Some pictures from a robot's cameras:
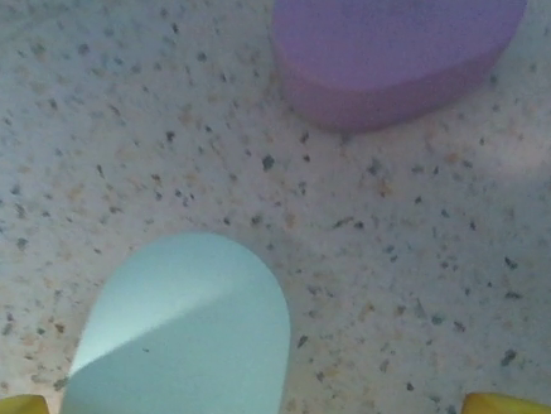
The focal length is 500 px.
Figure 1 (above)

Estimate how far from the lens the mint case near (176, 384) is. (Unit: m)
0.086
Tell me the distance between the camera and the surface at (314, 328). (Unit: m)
0.115
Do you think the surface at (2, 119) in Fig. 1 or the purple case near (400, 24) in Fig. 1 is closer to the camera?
purple case near (400, 24) in Fig. 1
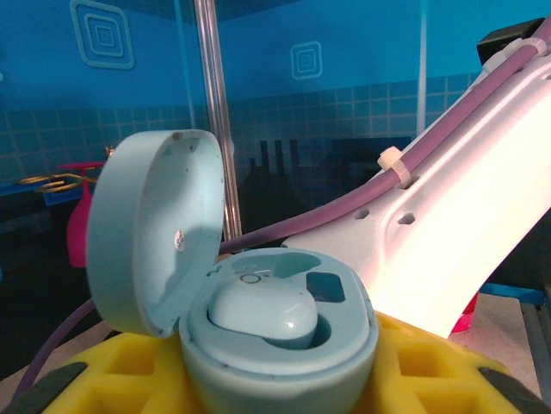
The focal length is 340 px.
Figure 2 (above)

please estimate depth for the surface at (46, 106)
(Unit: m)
0.557
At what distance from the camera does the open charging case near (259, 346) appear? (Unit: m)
0.054
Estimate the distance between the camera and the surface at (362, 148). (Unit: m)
0.741
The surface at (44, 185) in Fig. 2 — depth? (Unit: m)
0.548
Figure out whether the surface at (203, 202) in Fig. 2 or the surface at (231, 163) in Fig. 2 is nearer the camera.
surface at (203, 202) in Fig. 2
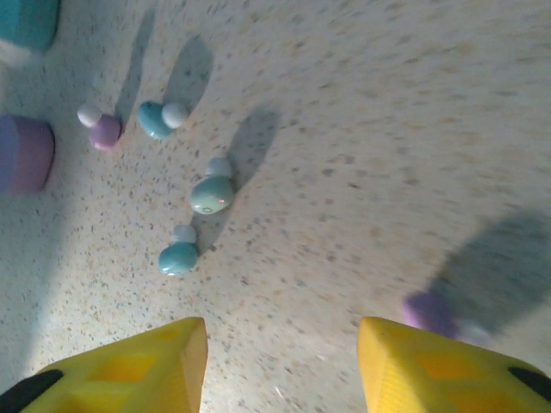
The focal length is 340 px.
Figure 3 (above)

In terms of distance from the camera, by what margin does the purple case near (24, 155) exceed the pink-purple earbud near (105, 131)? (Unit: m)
0.029
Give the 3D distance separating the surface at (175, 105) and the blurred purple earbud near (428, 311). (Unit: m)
0.143
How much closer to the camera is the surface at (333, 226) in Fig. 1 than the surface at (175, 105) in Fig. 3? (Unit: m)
0.043
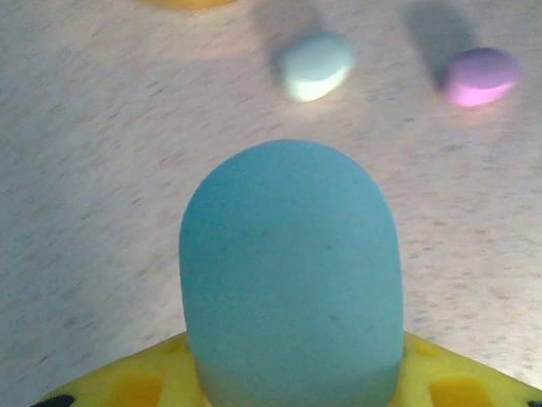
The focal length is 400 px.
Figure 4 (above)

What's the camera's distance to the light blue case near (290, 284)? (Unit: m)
0.067
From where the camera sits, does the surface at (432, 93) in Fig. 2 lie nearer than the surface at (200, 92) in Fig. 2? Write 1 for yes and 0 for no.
1
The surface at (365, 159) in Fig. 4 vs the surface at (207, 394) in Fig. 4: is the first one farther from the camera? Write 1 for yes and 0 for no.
1
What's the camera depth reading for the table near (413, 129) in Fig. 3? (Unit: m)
0.119
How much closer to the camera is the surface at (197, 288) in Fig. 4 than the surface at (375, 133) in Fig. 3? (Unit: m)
0.056
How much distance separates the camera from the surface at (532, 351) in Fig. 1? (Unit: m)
0.112
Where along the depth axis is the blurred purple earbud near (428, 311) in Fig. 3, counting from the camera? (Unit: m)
0.108
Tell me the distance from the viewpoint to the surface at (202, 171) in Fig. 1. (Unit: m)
0.130
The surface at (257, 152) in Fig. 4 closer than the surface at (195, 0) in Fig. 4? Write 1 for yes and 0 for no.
1
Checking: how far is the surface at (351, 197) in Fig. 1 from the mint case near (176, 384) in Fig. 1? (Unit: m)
0.064
